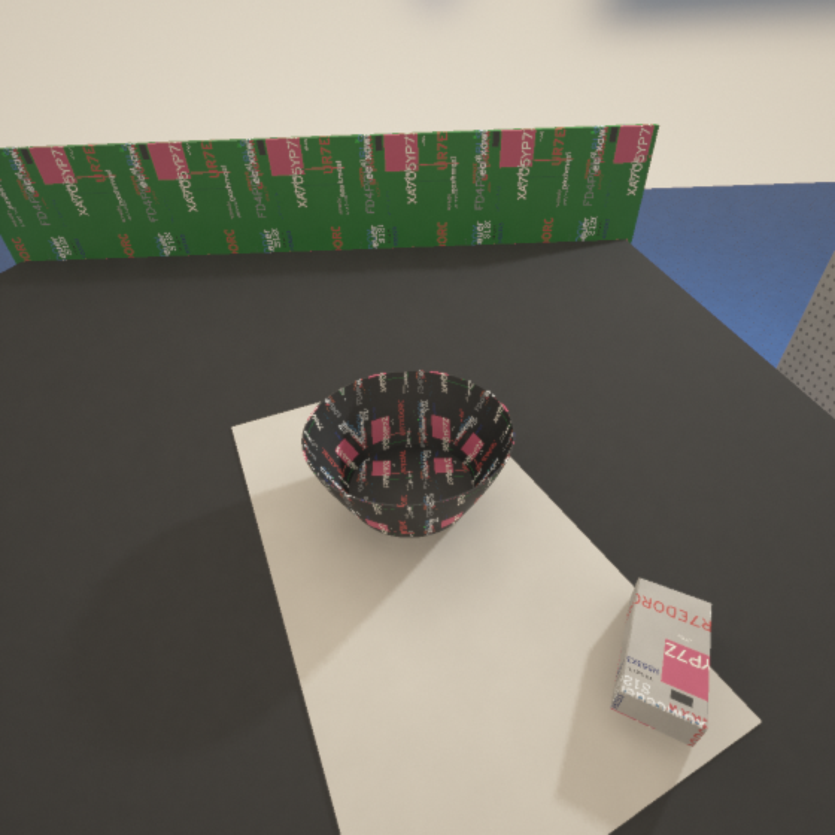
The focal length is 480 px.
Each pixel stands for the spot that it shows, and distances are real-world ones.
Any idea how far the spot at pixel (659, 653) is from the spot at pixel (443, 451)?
21.1 cm
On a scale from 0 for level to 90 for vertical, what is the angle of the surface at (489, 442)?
66 deg
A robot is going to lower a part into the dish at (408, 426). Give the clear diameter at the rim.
14.7 cm
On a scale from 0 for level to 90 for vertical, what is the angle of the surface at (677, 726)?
90 deg
